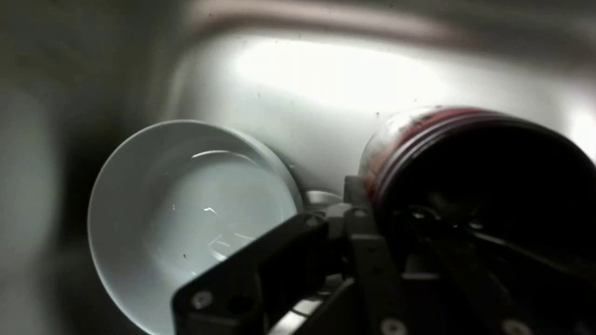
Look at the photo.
<question>Depth of the spot at pixel <445, 127> from the viewer?
[A] 8.1 centimeters
[B] 25.8 centimeters
[C] 4.6 centimeters
[D] 14.5 centimeters</question>
<answer>[D] 14.5 centimeters</answer>
<question>How much extra distance from the camera does the spot at pixel <198, 268> have compared with the spot at pixel <565, 264>?
[A] 22.9 centimeters
[B] 14.1 centimeters</question>
<answer>[A] 22.9 centimeters</answer>
<question>From where this photo was taken, how far away is the spot at pixel <37, 264>?
[A] 26.6 centimeters
[B] 13.7 centimeters</question>
<answer>[A] 26.6 centimeters</answer>
<question>Going by depth from the camera, is the spot at pixel <294, 142> the nearer one relative to the spot at pixel <328, 307>?
[A] Yes
[B] No</question>
<answer>[B] No</answer>
<question>Tell me the distance from the viewpoint to the spot at pixel <304, 79>.
[A] 53.8 centimeters
[B] 30.4 centimeters</question>
<answer>[B] 30.4 centimeters</answer>
<question>Can you estimate how far the spot at pixel <198, 268> is from the spot at pixel <304, 79>?
[A] 10.7 centimeters
[B] 20.6 centimeters</question>
<answer>[B] 20.6 centimeters</answer>
